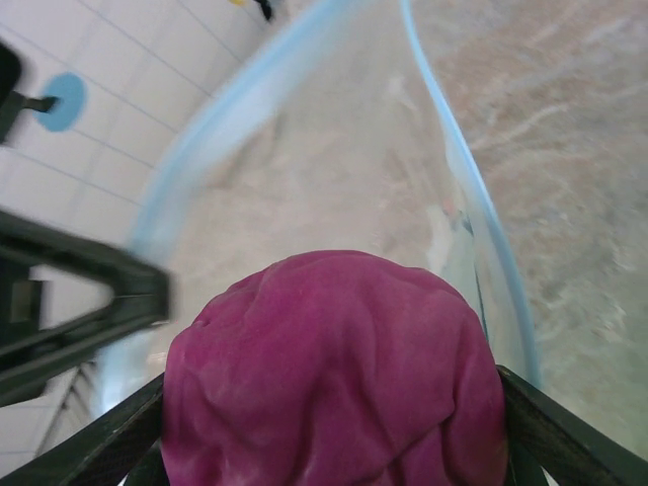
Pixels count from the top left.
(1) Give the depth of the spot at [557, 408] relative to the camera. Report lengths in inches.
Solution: 2.6 in.
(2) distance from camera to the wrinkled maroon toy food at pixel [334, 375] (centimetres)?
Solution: 7.3 cm.
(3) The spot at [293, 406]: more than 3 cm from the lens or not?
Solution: Yep.
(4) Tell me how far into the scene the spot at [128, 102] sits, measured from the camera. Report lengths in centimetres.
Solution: 59.2 cm.
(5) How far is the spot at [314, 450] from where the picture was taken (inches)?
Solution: 2.7 in.
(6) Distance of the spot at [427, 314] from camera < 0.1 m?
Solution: Yep.
